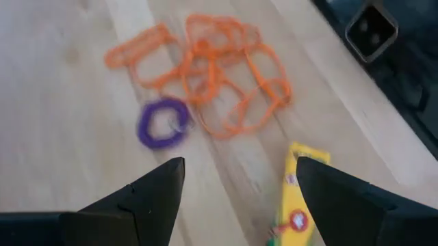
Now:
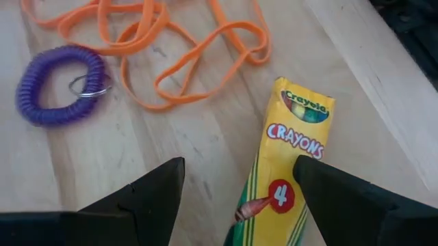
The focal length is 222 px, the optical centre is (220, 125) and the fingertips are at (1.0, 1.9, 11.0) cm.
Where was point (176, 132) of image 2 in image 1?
[235, 151]
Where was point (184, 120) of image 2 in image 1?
[239, 143]
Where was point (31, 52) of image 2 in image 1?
[138, 102]
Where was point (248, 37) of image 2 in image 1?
[277, 89]
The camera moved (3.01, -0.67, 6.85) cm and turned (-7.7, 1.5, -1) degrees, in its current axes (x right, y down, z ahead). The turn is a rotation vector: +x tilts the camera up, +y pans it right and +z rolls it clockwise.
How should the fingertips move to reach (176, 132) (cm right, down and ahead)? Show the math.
In image 1: (235, 151)
Lens distortion: small
Corrected for the turn = (235, 151) rotated by (7.7, -1.5, 1) degrees = (229, 121)
Shift in x = 229 - 176 = 53 px
Pixels from centre = 229 - 220 = 9 px
Depth = (focal length · move right - pixels from centre · move ahead) / shift = (222 · 3.01 - 9 · 6.85) / 53 = (668.22 - 61.65) / 53 = 606.57 / 53 = 11.4 cm
Right of the camera = (x - centre x) · depth / focal length = (176 - 220) · 11.4 / 222 = -2.3 cm
Down from the camera = (y - centre y) · depth / focal length = (132 - 125) · 11.4 / 222 = 0.4 cm
Offset = (right, down, depth) - fingertips = (-2.3, 0.4, 11.4) - (1.0, 1.9, 11.0) = (-3.3, -1.5, 0.4) cm
Between the fingers? maybe
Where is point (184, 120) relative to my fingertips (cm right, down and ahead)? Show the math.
In image 1: (239, 143)
Lens distortion: small
Corrected for the turn = (239, 143) rotated by (7.7, -1.5, 1) degrees = (233, 113)
Shift in x = 233 - 184 = 49 px
Pixels from centre = 233 - 220 = 13 px
Depth = (focal length · move right - pixels from centre · move ahead) / shift = (222 · 3.01 - 13 · 6.85) / 49 = (668.22 - 89.05) / 49 = 579.17 / 49 = 11.8 cm
Right of the camera = (x - centre x) · depth / focal length = (184 - 220) · 11.8 / 222 = -1.9 cm
Down from the camera = (y - centre y) · depth / focal length = (120 - 125) · 11.8 / 222 = -0.3 cm
Offset = (right, down, depth) - fingertips = (-1.9, -0.3, 11.8) - (1.0, 1.9, 11.0) = (-2.9, -2.2, 0.8) cm
Between the fingers? no
